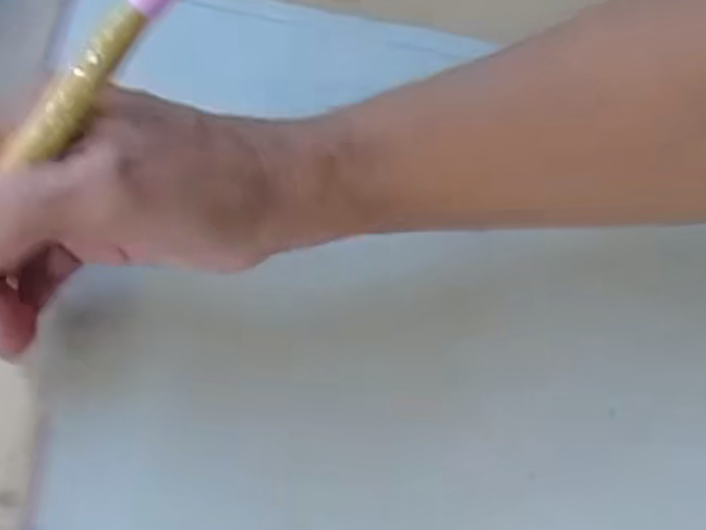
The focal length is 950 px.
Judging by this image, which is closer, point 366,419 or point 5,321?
point 5,321

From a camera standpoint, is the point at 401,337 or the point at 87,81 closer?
the point at 87,81

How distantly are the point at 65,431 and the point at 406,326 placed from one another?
0.383ft

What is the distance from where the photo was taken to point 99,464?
284mm

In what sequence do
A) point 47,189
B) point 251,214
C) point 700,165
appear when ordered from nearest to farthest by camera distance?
point 47,189
point 251,214
point 700,165

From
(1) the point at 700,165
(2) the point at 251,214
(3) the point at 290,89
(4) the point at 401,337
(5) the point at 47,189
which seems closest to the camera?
(5) the point at 47,189

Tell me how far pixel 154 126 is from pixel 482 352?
0.137 meters

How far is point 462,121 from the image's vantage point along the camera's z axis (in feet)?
0.895

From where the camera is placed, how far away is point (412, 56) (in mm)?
381

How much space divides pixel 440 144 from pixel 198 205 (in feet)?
0.236

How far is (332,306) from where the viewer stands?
0.320 metres

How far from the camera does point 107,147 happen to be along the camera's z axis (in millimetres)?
237

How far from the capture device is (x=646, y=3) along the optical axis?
289 mm

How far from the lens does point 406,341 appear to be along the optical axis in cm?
32.1

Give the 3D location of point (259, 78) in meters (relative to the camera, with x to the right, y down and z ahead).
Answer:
(-0.038, -0.075, 0.382)

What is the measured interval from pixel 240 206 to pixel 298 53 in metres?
0.143

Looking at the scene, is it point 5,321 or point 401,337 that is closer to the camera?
point 5,321

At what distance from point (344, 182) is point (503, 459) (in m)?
0.106

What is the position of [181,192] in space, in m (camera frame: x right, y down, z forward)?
(-0.045, -0.019, 0.244)

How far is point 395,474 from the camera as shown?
0.302m

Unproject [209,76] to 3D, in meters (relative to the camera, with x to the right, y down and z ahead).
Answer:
(-0.058, -0.076, 0.380)

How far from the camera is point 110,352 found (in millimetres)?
302

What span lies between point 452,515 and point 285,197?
113 mm
